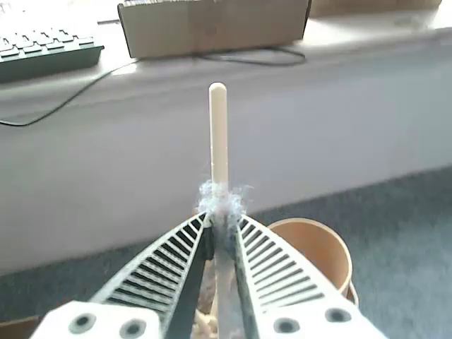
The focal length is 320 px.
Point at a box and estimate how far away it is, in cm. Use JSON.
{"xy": [212, 24], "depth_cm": 30.8}
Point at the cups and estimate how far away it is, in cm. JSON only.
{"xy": [316, 248], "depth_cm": 26.9}
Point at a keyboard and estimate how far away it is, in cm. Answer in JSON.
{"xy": [42, 48], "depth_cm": 29.4}
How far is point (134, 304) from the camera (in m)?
0.083
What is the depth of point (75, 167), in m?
0.397
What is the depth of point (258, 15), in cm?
31.1
